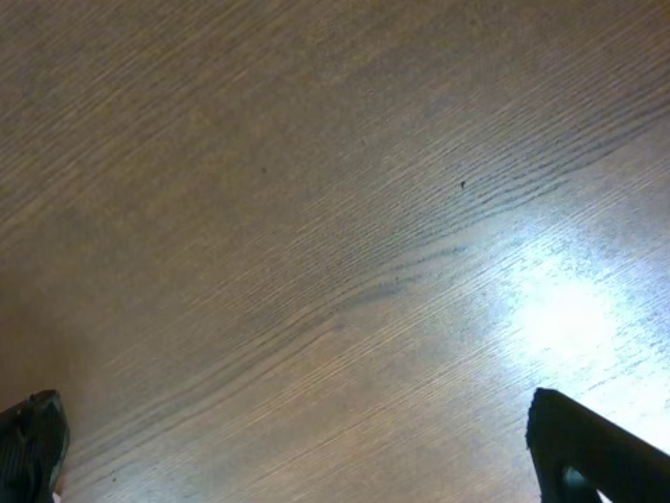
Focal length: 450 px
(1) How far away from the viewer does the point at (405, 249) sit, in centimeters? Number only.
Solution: 30.4
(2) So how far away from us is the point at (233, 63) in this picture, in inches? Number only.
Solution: 10.1
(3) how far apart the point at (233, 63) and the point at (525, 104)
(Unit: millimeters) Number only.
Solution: 179
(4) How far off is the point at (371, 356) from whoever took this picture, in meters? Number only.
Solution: 0.322
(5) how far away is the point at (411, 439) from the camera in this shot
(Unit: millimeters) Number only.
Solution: 346
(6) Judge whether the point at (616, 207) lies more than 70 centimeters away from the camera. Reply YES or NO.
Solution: NO
